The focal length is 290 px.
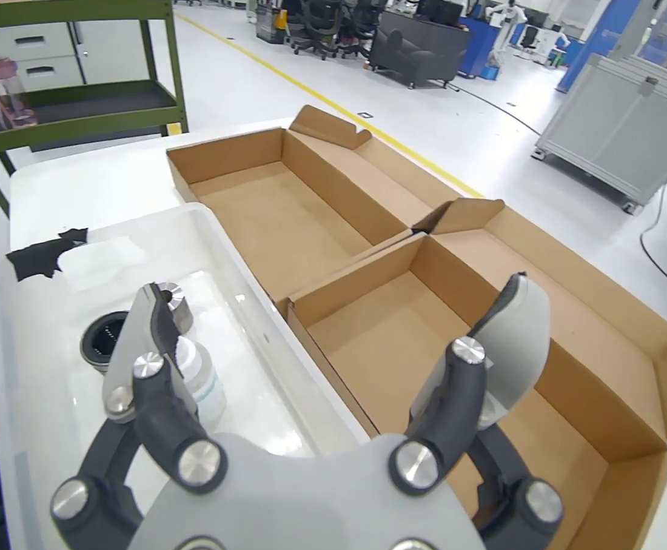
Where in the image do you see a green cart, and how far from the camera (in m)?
[64,103], 0.909 m

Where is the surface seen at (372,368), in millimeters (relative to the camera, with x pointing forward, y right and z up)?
(325, 41, -103)

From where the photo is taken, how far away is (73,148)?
4.455ft

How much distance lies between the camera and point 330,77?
2.852m

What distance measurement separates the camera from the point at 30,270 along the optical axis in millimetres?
241

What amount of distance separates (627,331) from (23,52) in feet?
7.375

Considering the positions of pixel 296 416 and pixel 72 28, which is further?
pixel 72 28

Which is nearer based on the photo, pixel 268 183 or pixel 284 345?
pixel 284 345

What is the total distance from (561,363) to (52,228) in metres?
0.659

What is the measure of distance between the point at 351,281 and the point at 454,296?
0.479 feet

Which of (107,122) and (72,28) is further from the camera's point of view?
(72,28)

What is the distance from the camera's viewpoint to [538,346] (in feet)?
0.279

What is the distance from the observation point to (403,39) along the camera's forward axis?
286.7 centimetres

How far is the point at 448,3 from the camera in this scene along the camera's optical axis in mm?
2649

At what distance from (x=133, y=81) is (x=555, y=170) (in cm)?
280.0

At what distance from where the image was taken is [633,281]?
1.500m

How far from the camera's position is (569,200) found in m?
1.949

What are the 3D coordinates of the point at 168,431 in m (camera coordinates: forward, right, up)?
(0.067, -0.039, -0.037)

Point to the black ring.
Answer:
(101,339)
